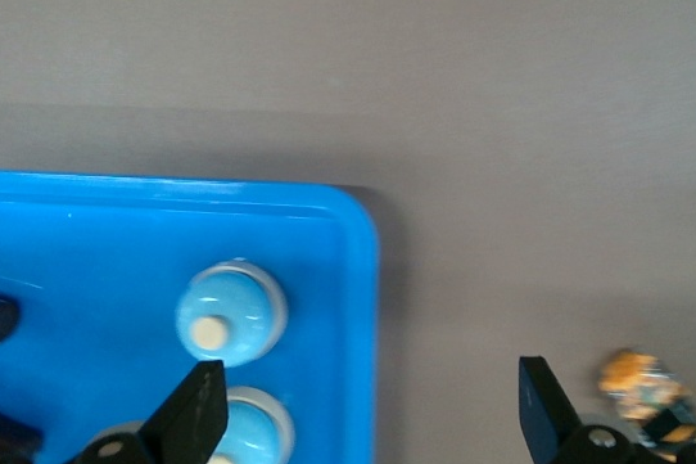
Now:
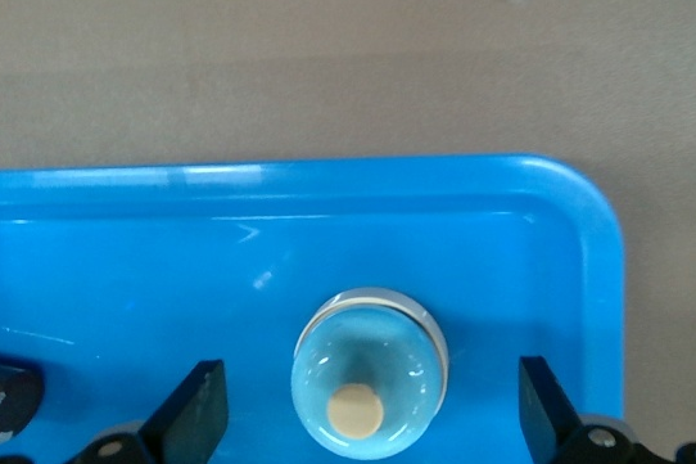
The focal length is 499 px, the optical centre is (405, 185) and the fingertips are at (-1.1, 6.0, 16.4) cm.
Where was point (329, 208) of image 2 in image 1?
[216, 209]
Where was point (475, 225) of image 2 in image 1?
[301, 225]
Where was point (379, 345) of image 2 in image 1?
[230, 295]
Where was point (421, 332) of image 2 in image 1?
[260, 289]
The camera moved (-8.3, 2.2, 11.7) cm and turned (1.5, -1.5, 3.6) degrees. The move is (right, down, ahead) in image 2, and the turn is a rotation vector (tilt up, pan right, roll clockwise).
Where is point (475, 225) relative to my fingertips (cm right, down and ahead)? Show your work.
In image 1: (301, 225)
Lens distortion: small
Without the rotation = (301, 225) rotated by (-1.5, 1.5, -3.6) degrees = (317, 244)
Disparity in x = 317 - 475 = -158 px
Pixels from centre = 317 - 405 = -88 px
Depth = (focal length * move right - pixels from centre * move ahead) / disparity = (499 * (-8.3) - (-88) * 11.7) / (-158) = (-4141.7 - (-1029.6)) / (-158) = -3112.1 / (-158) = 19.7 cm
Right of the camera = (x - centre x) * depth / focal length = (475 - 405) * 19.7 / 499 = 2.8 cm
Down from the camera = (y - centre y) * depth / focal length = (225 - 185) * 19.7 / 499 = 1.6 cm
From the fingertips = (right, down, depth) - fingertips = (2.8, 1.6, 19.7) - (-1.1, 6.0, 16.4) = (3.9, -4.4, 3.3) cm
Between the fingers? no
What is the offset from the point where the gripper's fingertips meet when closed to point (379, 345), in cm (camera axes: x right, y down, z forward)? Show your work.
In image 1: (230, 295)
Lens distortion: small
Without the rotation = (230, 295) rotated by (-1.5, 1.5, -3.6) degrees = (251, 318)
Disparity in x = 251 - 379 = -128 px
Pixels from centre = 251 - 405 = -154 px
Depth = (focal length * move right - pixels from centre * move ahead) / disparity = (499 * (-8.3) - (-154) * 11.7) / (-128) = (-4141.7 - (-1801.8)) / (-128) = -2339.9 / (-128) = 18.3 cm
Right of the camera = (x - centre x) * depth / focal length = (379 - 405) * 18.3 / 499 = -1.0 cm
Down from the camera = (y - centre y) * depth / focal length = (345 - 185) * 18.3 / 499 = 5.9 cm
From the fingertips = (right, down, depth) - fingertips = (-1.0, 5.9, 18.3) - (-1.1, 6.0, 16.4) = (0.1, -0.1, 1.9) cm
Between the fingers? no
